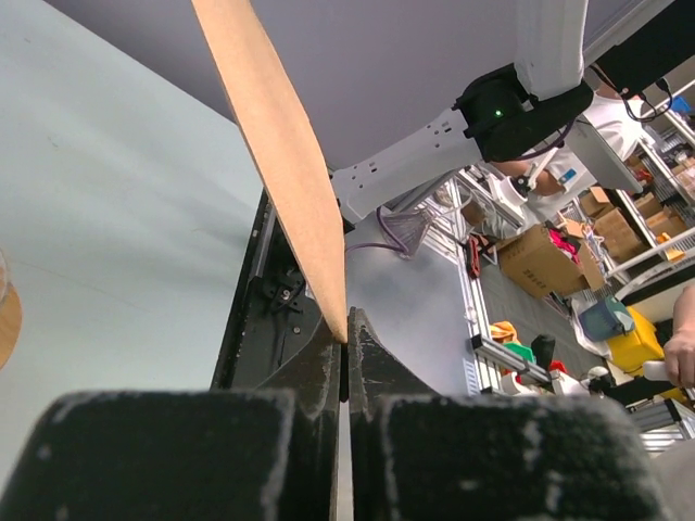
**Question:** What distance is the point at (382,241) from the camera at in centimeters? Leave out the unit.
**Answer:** 90.2

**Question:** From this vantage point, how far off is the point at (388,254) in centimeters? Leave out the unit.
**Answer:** 89.4

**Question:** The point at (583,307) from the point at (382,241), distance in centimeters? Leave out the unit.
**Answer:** 382.4

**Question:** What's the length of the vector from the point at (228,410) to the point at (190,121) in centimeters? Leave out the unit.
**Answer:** 76.9

